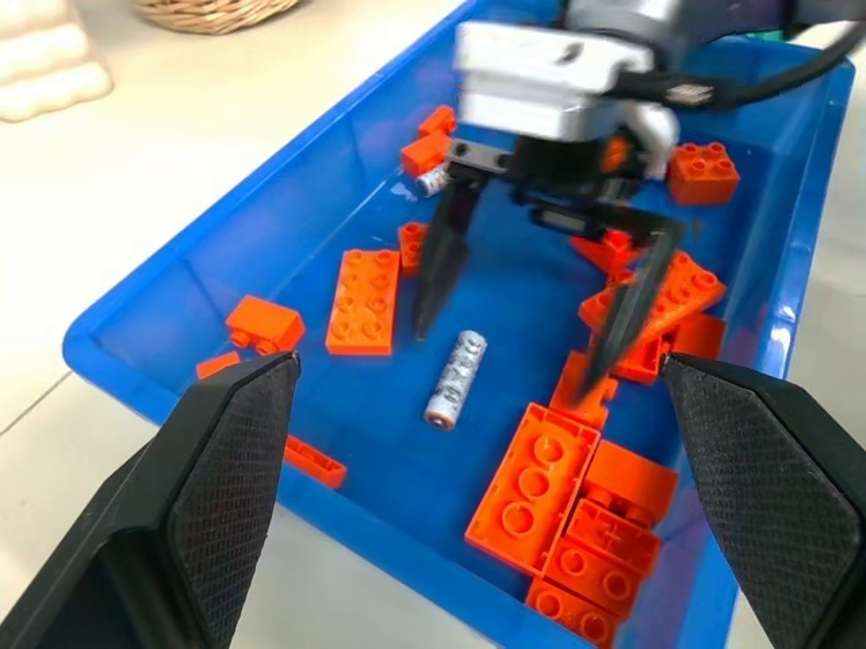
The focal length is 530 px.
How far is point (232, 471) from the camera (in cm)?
7.1
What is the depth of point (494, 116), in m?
0.156
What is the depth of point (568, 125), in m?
0.149
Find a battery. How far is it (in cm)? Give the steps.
Position in the image: (455, 381)
Opposite edges: (437, 426), (474, 332)
Size in pixels = sqrt((474 - 437)^2 + (426 - 332)^2) = 101 px
Physical size ≈ 4.5 cm
Distance from the camera = focal length * physical size / size in pixels = 530 * 4.5 / 101 = 23.6 cm
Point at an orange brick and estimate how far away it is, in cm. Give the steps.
Position in the image: (366, 300)
Opposite edges: (335, 300), (394, 305)
Size in pixels = sqrt((394 - 335)^2 + (305 - 300)^2) = 59 px
Physical size ≈ 2.8 cm
Distance from the camera = focal length * physical size / size in pixels = 530 * 2.8 / 59 = 25.2 cm
